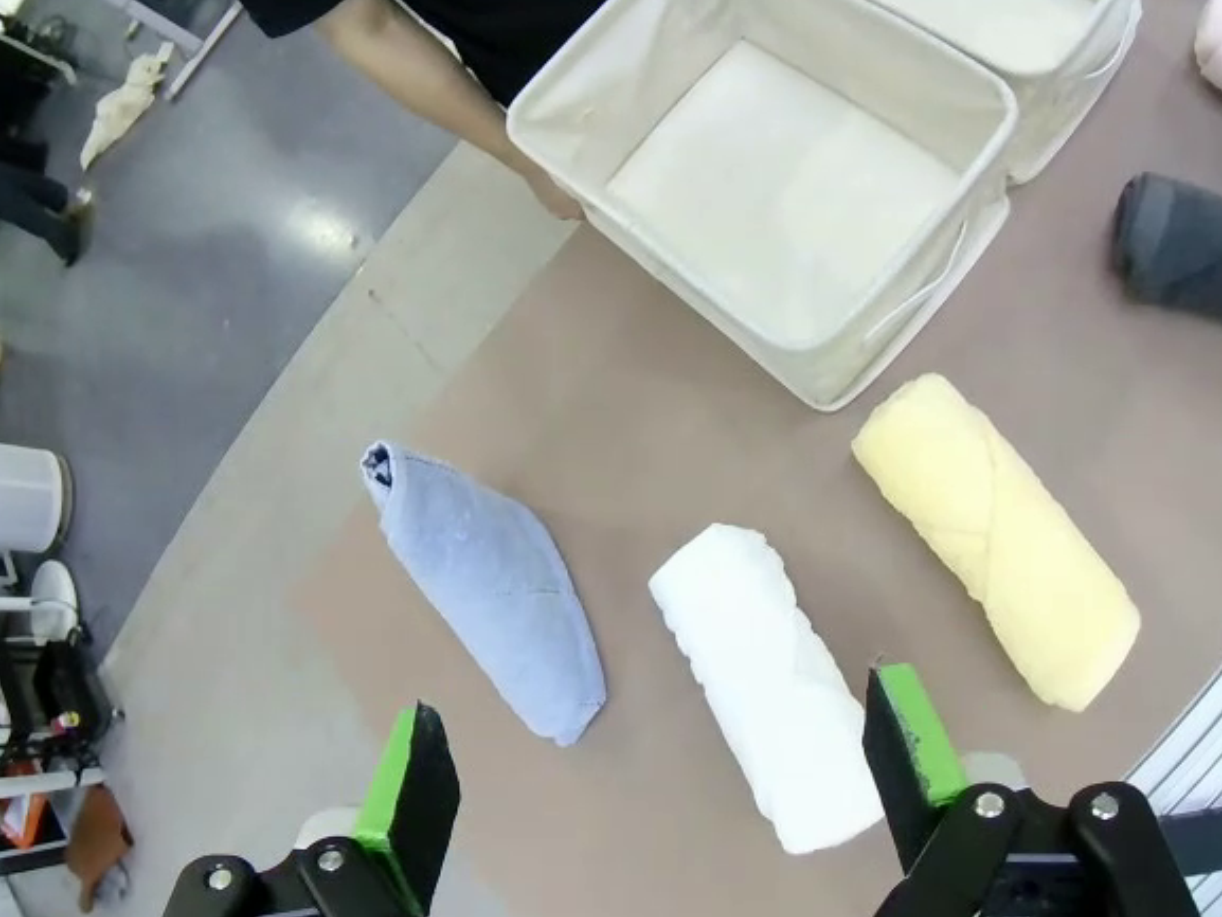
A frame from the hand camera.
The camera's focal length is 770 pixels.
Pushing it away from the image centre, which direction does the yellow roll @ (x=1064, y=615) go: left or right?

right

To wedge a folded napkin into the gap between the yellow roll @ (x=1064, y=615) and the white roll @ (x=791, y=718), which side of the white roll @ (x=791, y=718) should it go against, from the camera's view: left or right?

right

